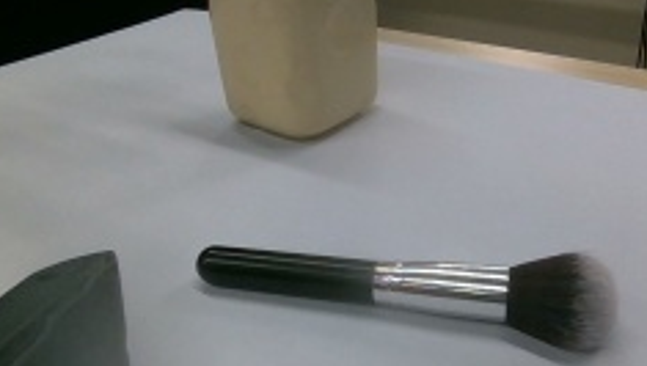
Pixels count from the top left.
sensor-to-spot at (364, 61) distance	379 mm
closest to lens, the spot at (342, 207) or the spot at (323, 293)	The spot at (323, 293)
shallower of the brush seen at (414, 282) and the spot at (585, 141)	The brush seen at (414, 282)
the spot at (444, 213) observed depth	291 mm
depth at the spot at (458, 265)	226 mm
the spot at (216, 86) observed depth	473 mm
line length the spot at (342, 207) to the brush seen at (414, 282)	86 mm
